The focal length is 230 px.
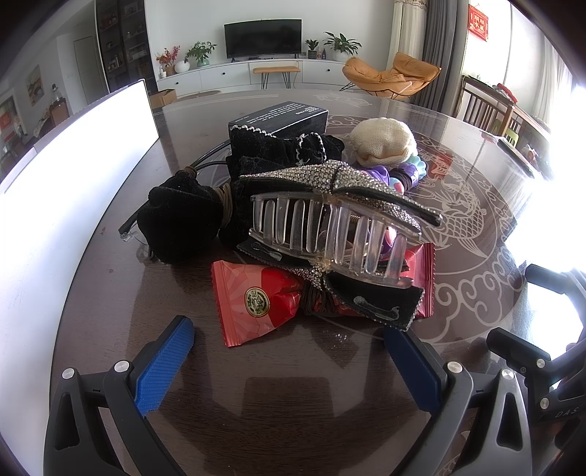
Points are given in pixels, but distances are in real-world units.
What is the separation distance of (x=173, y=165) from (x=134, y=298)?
0.503ft

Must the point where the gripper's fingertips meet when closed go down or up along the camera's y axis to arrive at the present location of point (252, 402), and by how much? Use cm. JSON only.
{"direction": "down", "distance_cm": 3.5}

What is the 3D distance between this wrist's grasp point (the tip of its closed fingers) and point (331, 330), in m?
0.031

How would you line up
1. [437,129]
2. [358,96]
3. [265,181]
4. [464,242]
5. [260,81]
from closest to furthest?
[265,181], [464,242], [437,129], [358,96], [260,81]

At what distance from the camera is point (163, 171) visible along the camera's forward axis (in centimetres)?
19.9

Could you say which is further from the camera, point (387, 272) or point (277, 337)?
point (277, 337)

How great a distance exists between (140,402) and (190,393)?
0.043 metres

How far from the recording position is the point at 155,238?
0.338 ft

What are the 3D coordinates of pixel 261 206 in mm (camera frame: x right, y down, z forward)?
(-12, -22, 100)

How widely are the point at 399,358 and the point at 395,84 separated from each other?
1.924 m

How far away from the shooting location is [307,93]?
1.211 feet

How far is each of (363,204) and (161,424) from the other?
0.452 feet

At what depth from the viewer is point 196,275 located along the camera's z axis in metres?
0.128

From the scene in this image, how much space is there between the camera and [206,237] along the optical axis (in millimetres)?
116

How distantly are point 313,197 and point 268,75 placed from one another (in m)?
2.717

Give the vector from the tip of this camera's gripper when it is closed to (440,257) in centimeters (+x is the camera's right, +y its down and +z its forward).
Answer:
(11.2, -3.2, 0.6)

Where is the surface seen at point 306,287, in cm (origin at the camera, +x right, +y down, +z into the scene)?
(0.9, 1.6, 10.6)

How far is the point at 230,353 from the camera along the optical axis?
0.335ft

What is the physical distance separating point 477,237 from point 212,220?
0.703 feet

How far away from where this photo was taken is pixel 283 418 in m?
0.083

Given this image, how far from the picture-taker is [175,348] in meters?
0.084

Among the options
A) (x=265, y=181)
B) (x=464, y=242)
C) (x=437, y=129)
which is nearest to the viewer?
(x=265, y=181)

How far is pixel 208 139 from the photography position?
9.35 inches

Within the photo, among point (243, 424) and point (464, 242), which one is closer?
point (243, 424)

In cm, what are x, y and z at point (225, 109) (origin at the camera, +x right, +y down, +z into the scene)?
(-10.5, -24.2, 30.9)

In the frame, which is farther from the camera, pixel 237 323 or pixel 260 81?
pixel 260 81

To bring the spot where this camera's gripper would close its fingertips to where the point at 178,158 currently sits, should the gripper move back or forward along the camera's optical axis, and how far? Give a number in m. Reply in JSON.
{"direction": "forward", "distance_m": 0.083}
